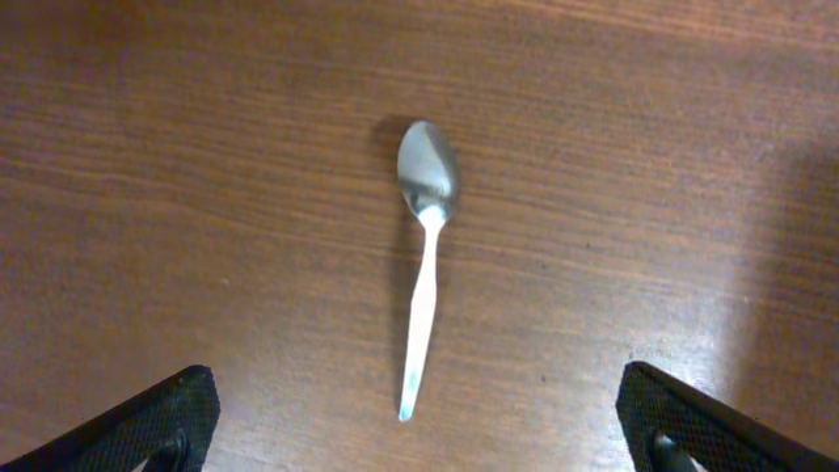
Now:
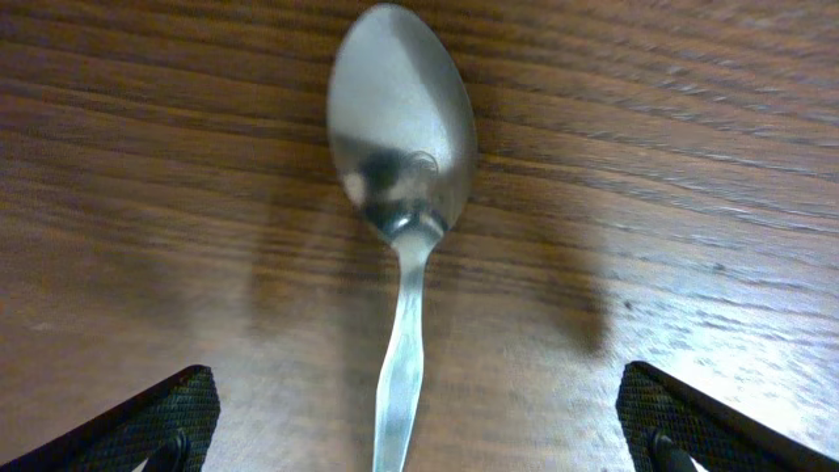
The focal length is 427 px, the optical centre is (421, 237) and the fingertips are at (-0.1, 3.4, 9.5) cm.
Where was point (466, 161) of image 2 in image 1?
[456, 190]
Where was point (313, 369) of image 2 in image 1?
[370, 307]
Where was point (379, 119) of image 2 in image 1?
[418, 168]
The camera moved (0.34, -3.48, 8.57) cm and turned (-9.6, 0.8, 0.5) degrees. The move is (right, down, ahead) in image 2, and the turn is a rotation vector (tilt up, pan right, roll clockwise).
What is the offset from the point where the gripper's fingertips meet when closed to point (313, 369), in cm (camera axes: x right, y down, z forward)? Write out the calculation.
In image 1: (370, 307)
Lens distortion: small
With the camera's turn undone = (370, 307) rotated by (9.6, -0.8, -0.5) degrees = (365, 235)
Shift in y = 235 - 369 = -134 px
Pixels from centre = 235 - 237 = -2 px
Depth = (focal length × move down - pixels from centre × move ahead) / shift = (427 × (-3.48) - (-2) × 8.57) / (-134) = (-1485.96 - (-17.14)) / (-134) = -1468.82 / (-134) = 11.0 cm
Right of the camera = (x - centre x) × depth / focal length = (313 - 421) × 11.0 / 427 = -2.8 cm
Down from the camera = (y - centre y) × depth / focal length = (369 - 237) × 11.0 / 427 = 3.4 cm
Offset = (right, down, depth) - fingertips = (-2.8, 3.4, 11.0) - (-0.1, 3.4, 9.5) = (-2.7, 0.0, 1.5) cm
Would the fingertips close on that exact spot? maybe
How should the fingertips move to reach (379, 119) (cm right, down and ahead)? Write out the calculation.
In image 1: (418, 168)
Lens distortion: small
With the camera's turn undone = (418, 168) rotated by (9.6, -0.8, -0.5) degrees = (411, 92)
Shift in x = 411 - 379 = 32 px
Pixels from centre = 411 - 421 = -10 px
Depth = (focal length × move right - pixels from centre × move ahead) / shift = (427 × 0.34 - (-10) × 8.57) / 32 = (145.18 - (-85.7)) / 32 = 230.88 / 32 = 7.2 cm
Right of the camera = (x - centre x) × depth / focal length = (379 - 421) × 7.2 / 427 = -0.7 cm
Down from the camera = (y - centre y) × depth / focal length = (119 - 237) × 7.2 / 427 = -2.0 cm
Offset = (right, down, depth) - fingertips = (-0.7, -2.0, 7.2) - (-0.1, 3.4, 9.5) = (-0.6, -5.4, -2.3) cm
Would the fingertips close on that exact spot? no
